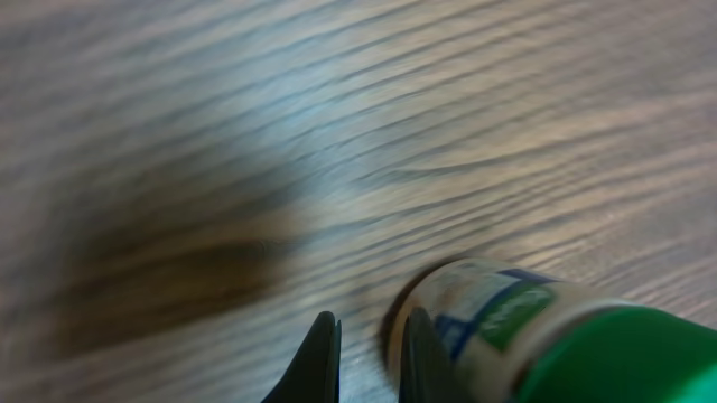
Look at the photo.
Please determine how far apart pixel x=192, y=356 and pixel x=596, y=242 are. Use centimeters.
16.5 cm.
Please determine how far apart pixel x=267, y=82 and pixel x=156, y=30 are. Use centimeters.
3.5 cm.
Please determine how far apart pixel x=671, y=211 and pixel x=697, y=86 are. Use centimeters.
6.1 cm.
